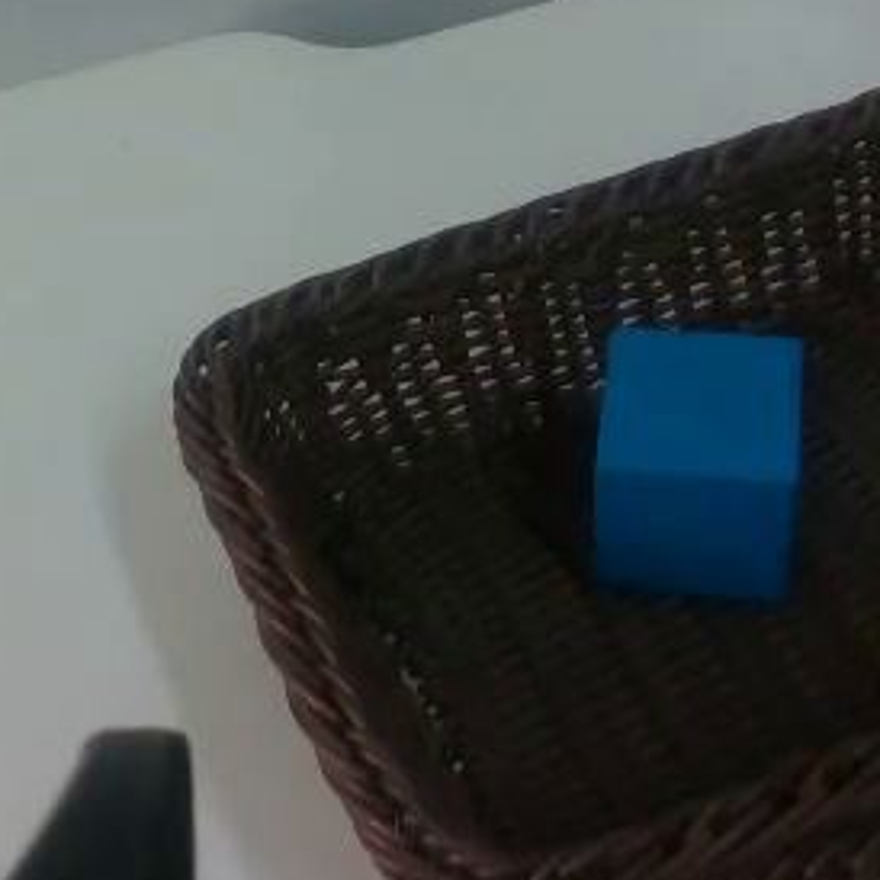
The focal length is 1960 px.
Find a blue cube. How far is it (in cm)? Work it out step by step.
Location: (698, 448)
Opposite edges: (685, 591), (710, 332)
Size in the image = √((710 − 685)² + (591 − 332)²) = 260 px
Real size ≈ 6.8 cm
Distance = focal length × real size / size in the image = 1960 × 6.8 / 260 = 51.3 cm
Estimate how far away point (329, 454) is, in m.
0.553
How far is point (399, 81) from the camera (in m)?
0.693
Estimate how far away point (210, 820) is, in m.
0.515
